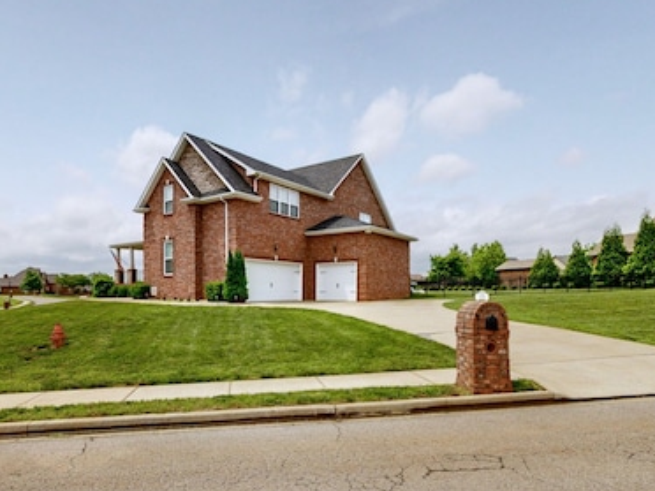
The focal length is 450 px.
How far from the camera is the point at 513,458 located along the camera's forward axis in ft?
16.2

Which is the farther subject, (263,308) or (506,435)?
(263,308)

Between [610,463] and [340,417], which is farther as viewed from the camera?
[340,417]

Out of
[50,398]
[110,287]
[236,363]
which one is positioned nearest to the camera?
[50,398]

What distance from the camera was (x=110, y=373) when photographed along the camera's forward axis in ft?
28.1

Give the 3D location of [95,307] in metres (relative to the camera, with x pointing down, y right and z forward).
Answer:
(2.36, -8.90, 16.34)

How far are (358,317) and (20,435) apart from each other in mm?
12549

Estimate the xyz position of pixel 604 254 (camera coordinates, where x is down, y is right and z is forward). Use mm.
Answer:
(960, 25685, 45814)

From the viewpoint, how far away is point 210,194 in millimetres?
26219

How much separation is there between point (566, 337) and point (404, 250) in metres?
19.0

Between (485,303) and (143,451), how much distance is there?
18.2 ft

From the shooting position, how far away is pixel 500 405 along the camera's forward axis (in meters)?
7.13

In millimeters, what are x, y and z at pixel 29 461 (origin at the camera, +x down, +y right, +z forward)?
(2451, -3388, 4687)

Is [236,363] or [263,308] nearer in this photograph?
[236,363]

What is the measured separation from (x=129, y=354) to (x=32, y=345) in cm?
289

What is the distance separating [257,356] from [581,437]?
6.31m

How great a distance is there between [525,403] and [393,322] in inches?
341

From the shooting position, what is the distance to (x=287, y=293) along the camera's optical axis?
28246 mm

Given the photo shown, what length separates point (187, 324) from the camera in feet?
44.2

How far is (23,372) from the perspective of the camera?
28.4ft

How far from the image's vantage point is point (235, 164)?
1099 inches

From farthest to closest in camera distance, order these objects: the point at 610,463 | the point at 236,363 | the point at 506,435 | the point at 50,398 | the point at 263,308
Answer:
1. the point at 263,308
2. the point at 236,363
3. the point at 50,398
4. the point at 506,435
5. the point at 610,463

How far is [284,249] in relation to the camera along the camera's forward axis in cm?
2787
